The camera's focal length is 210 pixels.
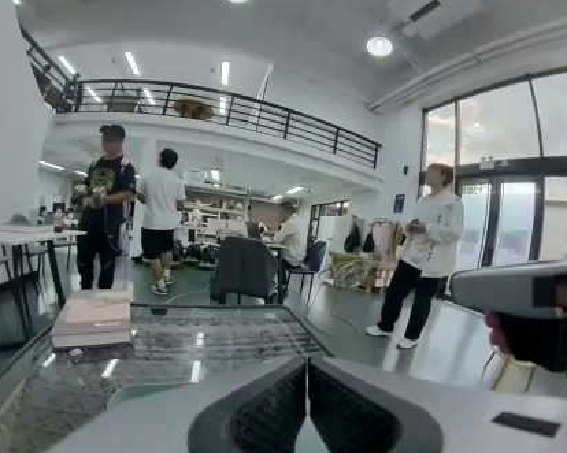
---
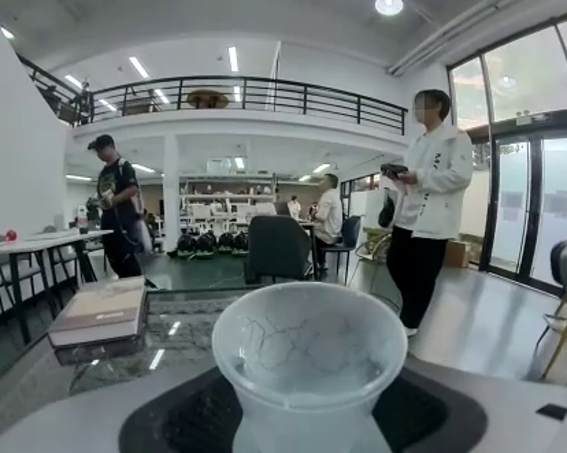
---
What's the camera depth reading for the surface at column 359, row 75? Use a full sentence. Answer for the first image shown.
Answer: The surface at column 359, row 75 lies at roughly 505 centimetres from the camera.
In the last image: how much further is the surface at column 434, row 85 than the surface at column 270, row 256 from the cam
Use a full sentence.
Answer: From the viewpoint, the surface at column 434, row 85 is farther than the surface at column 270, row 256 by approximately 237 centimetres.
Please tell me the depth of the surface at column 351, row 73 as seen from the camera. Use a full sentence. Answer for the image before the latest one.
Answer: The distance between the camera and the surface at column 351, row 73 comes out to 497 centimetres.
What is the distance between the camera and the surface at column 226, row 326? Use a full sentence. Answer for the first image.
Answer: Seen from the camera, the surface at column 226, row 326 lies at a depth of 47 centimetres.
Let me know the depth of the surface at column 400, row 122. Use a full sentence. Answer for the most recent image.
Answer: The surface at column 400, row 122 lies at roughly 460 centimetres from the camera.
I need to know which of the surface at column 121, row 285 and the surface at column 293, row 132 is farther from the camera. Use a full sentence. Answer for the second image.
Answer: Between the surface at column 121, row 285 and the surface at column 293, row 132, the one lying at greater depth is the surface at column 293, row 132.
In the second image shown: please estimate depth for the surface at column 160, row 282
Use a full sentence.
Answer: The range from the camera to the surface at column 160, row 282 is 223 centimetres.
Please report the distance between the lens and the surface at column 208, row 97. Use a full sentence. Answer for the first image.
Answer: Seen from the camera, the surface at column 208, row 97 lies at a depth of 413 centimetres.
